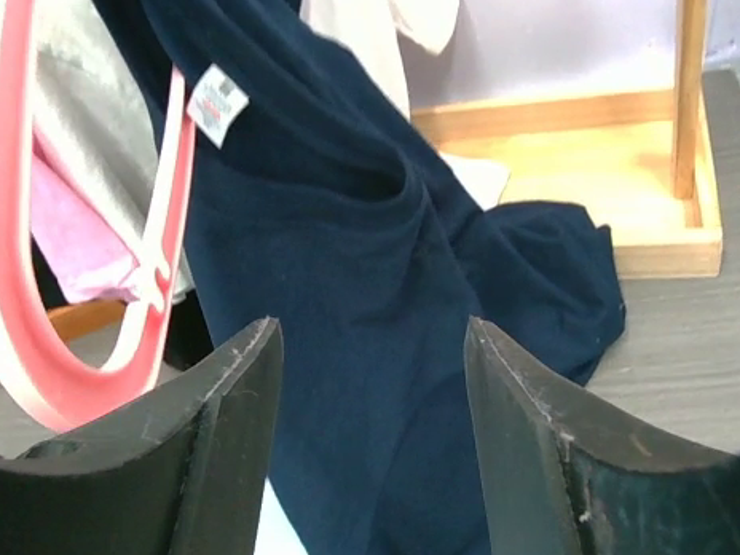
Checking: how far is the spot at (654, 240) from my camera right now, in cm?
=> about 55.5 cm
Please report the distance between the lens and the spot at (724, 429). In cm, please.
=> about 49.0 cm
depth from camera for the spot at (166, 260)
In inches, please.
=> about 8.6 in
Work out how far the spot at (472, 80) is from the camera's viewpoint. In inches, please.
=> about 32.5 in
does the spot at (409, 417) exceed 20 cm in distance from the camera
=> yes
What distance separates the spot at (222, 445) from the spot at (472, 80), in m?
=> about 0.797 m
